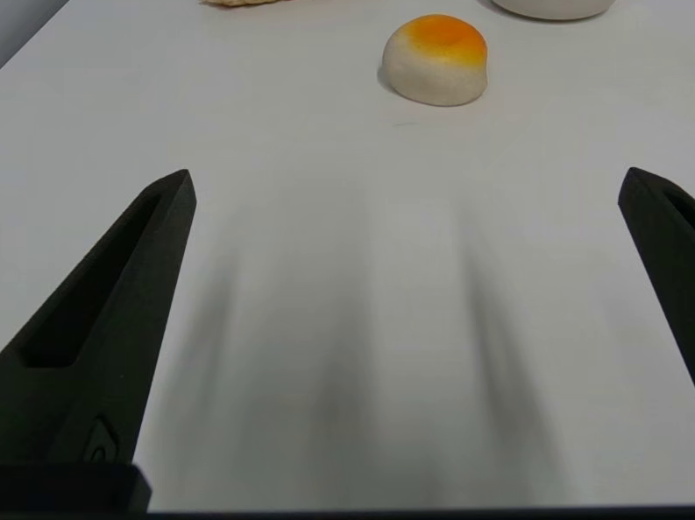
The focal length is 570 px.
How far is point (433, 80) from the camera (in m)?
0.327
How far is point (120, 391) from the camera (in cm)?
8.2
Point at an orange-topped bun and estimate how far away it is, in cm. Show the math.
Pixel: (436, 52)
Opposite edges: (382, 59), (485, 59)
Apparent size = 485 - 382 = 103 px
True size ≈ 6.1 cm
Distance = focal length · true size / apparent size = 570 · 6.1 / 103 = 33.8 cm
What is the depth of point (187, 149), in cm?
31.5
